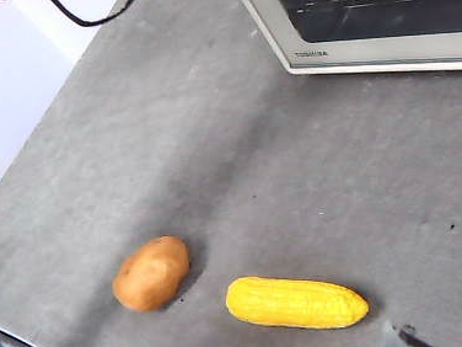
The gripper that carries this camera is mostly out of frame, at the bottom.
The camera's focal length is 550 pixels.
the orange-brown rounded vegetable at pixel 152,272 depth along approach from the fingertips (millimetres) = 406
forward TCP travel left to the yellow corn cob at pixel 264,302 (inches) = 12.5
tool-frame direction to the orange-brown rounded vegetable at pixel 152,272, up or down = down
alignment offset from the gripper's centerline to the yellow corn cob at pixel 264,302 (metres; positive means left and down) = [-0.059, 0.161]
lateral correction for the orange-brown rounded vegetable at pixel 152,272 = left
